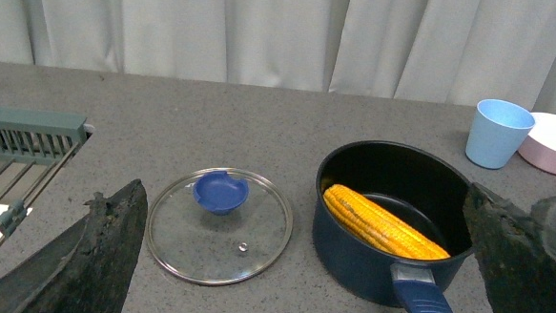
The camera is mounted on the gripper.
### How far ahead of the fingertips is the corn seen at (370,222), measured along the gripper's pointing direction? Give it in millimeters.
About 192 mm.

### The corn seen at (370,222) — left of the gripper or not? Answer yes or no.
No

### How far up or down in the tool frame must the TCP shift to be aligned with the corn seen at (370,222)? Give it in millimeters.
Down 199 mm.

